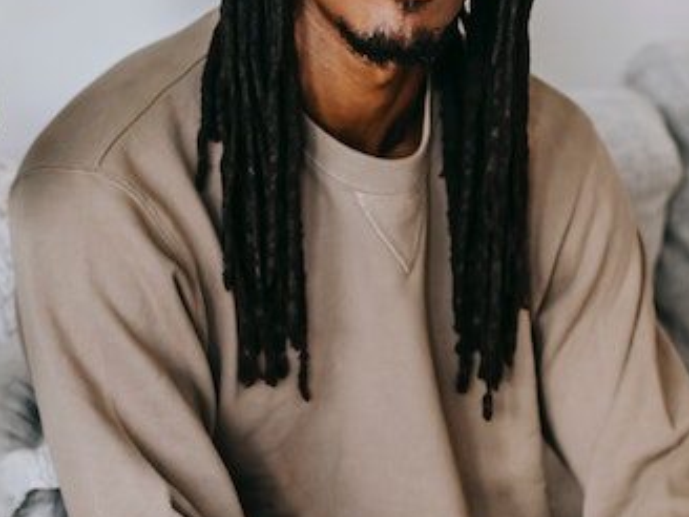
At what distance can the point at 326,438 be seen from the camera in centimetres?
204

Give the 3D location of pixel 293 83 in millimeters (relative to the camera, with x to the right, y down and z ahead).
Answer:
(-43, -146, 1999)

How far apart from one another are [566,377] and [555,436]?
2.2 inches

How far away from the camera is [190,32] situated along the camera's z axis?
6.75 ft

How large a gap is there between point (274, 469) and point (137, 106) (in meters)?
0.33

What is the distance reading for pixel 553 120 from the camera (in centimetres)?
220

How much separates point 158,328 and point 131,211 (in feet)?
0.31

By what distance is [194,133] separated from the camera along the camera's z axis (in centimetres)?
199

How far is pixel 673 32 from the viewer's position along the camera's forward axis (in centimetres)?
318

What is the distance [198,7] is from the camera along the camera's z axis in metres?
2.69

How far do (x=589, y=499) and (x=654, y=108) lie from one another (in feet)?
2.44

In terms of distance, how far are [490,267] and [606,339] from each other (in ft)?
0.47

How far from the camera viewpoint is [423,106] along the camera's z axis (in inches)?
83.5

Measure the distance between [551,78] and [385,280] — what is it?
3.57 feet

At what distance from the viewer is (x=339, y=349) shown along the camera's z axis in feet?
6.67

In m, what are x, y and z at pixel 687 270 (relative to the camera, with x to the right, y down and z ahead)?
(0.39, 0.01, 2.72)

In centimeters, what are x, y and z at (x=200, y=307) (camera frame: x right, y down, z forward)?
(-12, 4, 196)

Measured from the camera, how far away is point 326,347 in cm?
203
